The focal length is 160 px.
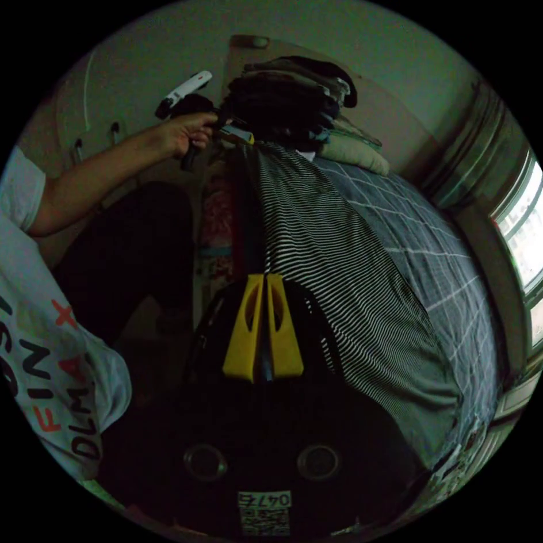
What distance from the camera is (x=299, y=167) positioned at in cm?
45.5

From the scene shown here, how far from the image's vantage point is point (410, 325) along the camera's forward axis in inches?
11.48

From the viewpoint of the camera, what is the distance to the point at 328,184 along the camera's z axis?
0.47 meters

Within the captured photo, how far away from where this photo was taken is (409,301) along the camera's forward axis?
0.33 meters

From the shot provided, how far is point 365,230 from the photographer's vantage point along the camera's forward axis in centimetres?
42.9

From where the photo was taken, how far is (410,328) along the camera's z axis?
0.938ft
